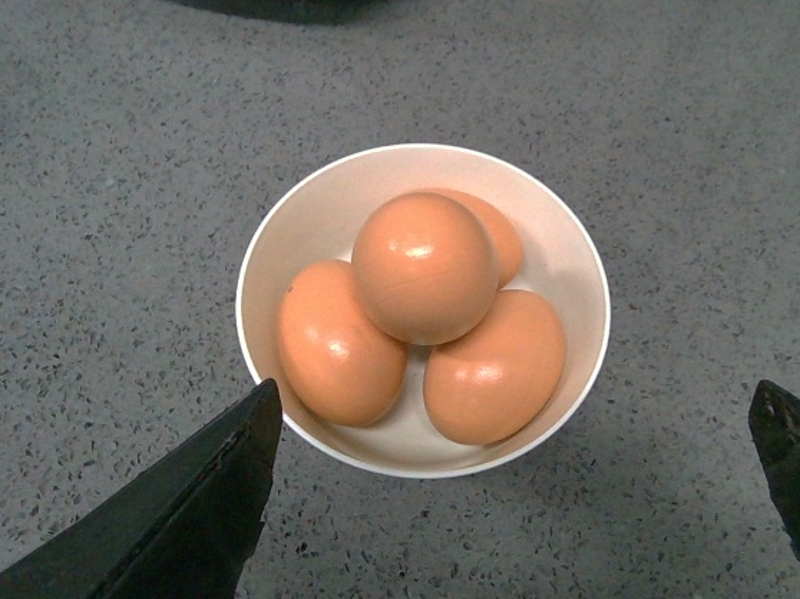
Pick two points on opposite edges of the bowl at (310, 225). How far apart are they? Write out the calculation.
Real span ≈ 11.9 cm
Edge pixels: (235, 310), (610, 310)
Span in the image = 610 - 235 = 375 px
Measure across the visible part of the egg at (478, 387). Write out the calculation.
Real span ≈ 5.4 cm
Edge pixels: (434, 426), (558, 319)
Span in the image = sqrt((558 - 434)^2 + (426 - 319)^2) = 164 px
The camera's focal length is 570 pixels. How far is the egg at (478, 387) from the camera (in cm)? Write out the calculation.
Depth = focal length * real span / span in the image = 570 * 5.4 / 164 = 18.8 cm
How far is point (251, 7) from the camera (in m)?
0.318
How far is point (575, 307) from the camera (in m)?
0.201
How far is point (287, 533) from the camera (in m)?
0.187
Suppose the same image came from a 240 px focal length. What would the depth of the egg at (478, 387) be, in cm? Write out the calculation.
Depth = focal length * real span / span in the image = 240 * 5.4 / 164 = 7.9 cm
